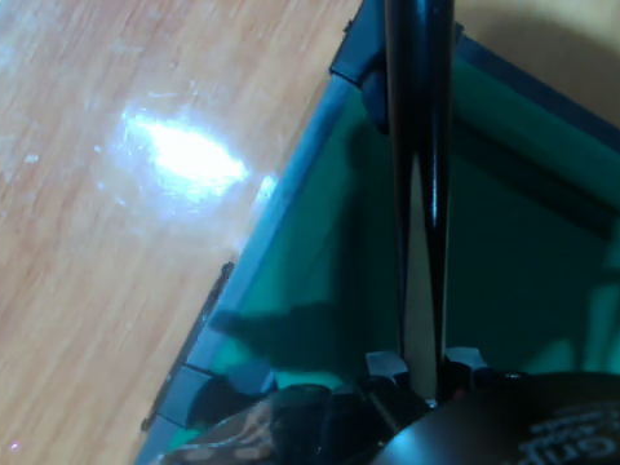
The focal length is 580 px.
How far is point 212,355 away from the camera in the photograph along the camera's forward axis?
237 millimetres

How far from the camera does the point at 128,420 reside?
0.998ft

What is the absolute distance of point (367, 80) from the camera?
222mm

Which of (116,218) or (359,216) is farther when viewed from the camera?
(116,218)

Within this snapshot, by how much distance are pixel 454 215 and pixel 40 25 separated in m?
0.208

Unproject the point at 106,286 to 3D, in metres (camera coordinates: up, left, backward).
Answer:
(-0.027, 0.101, -0.294)

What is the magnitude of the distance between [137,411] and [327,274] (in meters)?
0.134

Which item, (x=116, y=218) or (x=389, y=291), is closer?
(x=389, y=291)

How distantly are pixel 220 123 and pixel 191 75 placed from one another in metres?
0.026

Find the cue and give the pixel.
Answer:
(419, 194)

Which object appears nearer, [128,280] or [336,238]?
[336,238]

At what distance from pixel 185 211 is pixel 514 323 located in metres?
0.165

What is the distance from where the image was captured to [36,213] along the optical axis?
28.7cm

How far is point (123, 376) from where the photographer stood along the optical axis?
301mm

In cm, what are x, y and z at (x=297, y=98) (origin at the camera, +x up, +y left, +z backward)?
(6.6, 0.6, -29.1)

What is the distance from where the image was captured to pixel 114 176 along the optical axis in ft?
0.943

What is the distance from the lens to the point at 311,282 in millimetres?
249

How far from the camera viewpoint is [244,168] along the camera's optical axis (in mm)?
293
